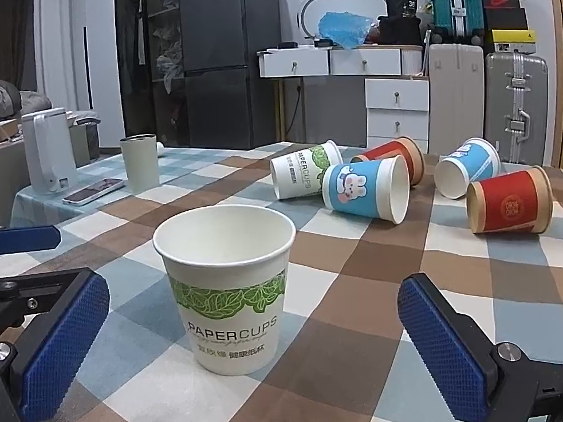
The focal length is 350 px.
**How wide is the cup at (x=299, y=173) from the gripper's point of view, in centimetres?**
Approx. 5.7 cm.

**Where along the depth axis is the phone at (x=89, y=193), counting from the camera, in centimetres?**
Approx. 80.5 cm.

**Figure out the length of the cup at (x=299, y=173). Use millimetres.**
Approx. 90 mm.

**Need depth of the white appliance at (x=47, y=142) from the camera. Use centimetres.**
Approx. 80.7 cm.

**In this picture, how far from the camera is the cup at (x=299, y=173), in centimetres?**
Approx. 43.5 cm.

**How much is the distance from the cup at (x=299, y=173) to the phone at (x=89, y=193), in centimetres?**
Approx. 59.4 cm.

